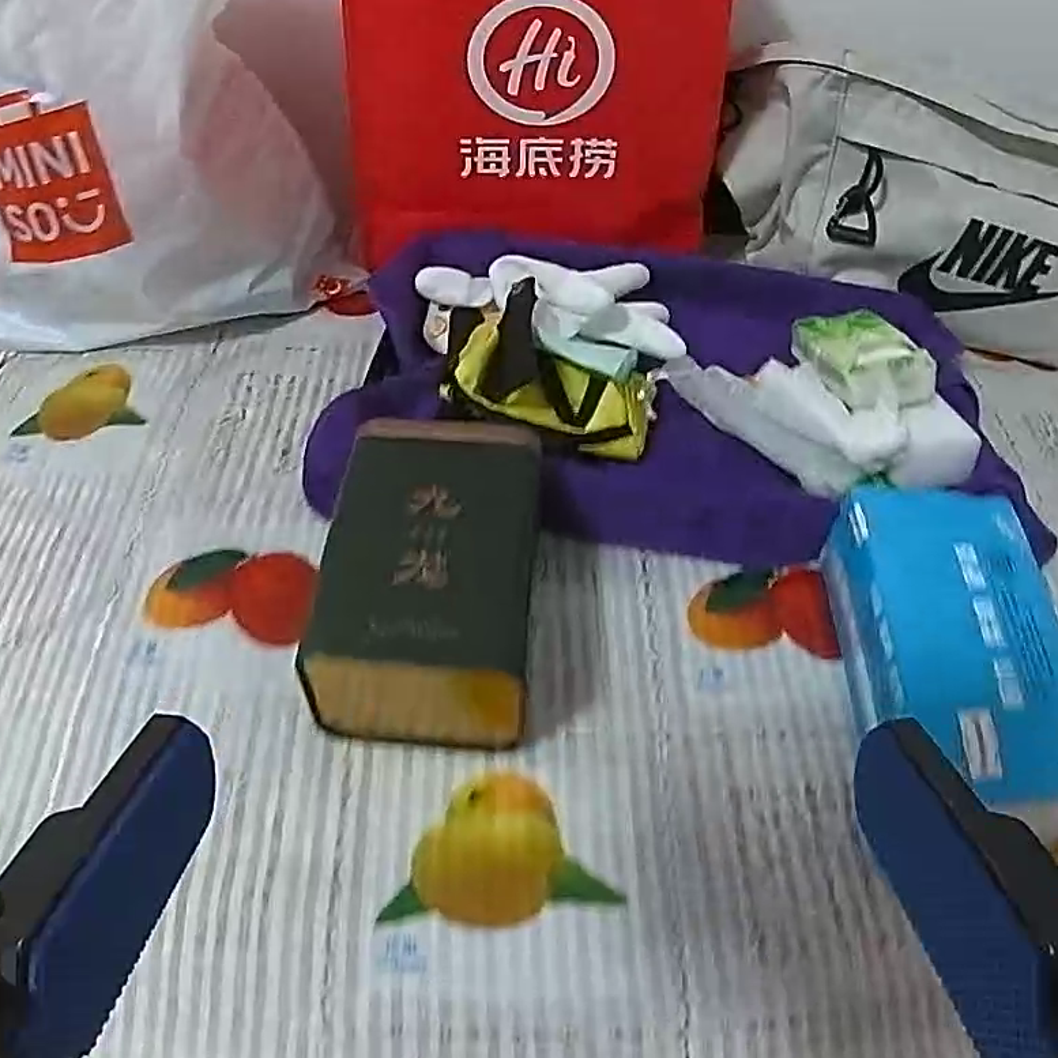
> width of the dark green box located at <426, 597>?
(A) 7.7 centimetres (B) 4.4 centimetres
(A) 7.7 centimetres
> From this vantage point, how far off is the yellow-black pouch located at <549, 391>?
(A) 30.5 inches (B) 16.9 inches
(B) 16.9 inches
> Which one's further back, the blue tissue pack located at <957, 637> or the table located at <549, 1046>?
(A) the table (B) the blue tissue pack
(B) the blue tissue pack
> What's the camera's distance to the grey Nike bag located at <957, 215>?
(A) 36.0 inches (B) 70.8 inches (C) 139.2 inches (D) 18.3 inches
(D) 18.3 inches
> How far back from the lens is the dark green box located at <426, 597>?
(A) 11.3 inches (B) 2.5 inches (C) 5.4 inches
(A) 11.3 inches
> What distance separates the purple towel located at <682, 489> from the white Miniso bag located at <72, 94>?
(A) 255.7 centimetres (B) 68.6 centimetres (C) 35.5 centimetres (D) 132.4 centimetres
(C) 35.5 centimetres
